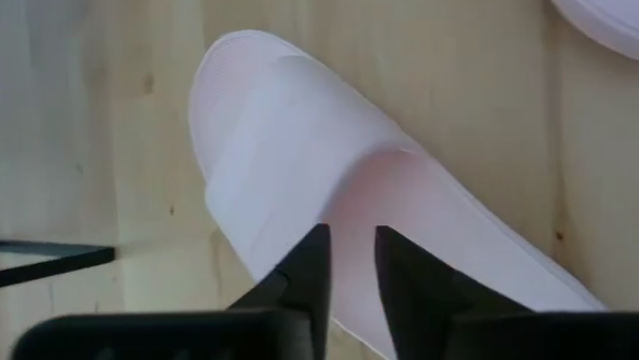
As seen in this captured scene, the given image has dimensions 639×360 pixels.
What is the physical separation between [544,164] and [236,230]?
149mm

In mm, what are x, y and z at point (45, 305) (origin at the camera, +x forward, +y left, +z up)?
(316, 249, -114)

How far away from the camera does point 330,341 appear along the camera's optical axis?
0.205 meters

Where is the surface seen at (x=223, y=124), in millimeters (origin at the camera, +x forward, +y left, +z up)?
(210, 57, 33)

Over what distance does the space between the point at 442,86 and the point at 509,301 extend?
0.135 m

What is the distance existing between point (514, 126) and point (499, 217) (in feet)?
0.144

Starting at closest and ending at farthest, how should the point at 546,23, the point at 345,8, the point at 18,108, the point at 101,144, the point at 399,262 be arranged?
the point at 399,262 < the point at 546,23 < the point at 345,8 < the point at 101,144 < the point at 18,108

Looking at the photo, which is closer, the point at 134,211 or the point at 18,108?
the point at 134,211

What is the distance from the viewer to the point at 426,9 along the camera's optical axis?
0.177 meters

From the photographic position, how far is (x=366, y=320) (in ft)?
0.612

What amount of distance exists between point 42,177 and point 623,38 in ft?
1.334

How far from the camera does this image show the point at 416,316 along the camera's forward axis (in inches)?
2.85

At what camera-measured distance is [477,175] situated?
0.560 ft

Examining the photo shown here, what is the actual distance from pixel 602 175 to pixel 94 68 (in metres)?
0.340

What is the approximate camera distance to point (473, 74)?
17.0 centimetres

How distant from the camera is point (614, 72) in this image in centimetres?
14.7

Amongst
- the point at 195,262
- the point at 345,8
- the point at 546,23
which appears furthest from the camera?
the point at 195,262

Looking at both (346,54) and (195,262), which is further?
(195,262)

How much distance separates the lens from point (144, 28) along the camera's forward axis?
0.254 m

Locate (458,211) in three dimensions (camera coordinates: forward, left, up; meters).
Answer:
(0.167, -0.067, -0.015)

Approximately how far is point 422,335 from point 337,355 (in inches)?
6.02

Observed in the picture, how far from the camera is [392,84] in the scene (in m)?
0.186

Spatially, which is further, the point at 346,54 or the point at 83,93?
the point at 83,93
